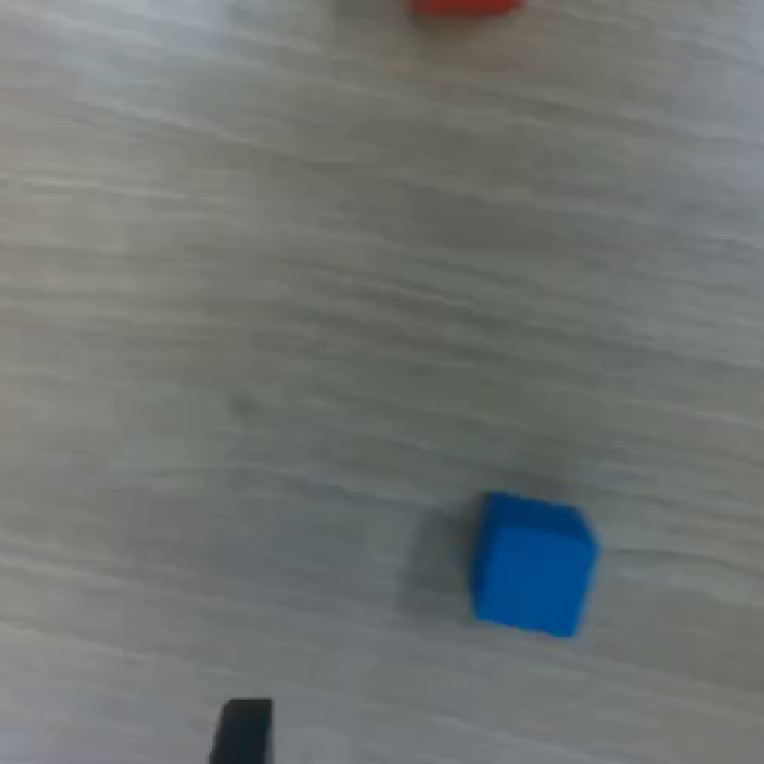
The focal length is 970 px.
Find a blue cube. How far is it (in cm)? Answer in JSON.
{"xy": [537, 549], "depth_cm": 23.6}
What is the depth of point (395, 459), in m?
0.26
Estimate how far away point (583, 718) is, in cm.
27.5
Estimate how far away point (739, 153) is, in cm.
23.9
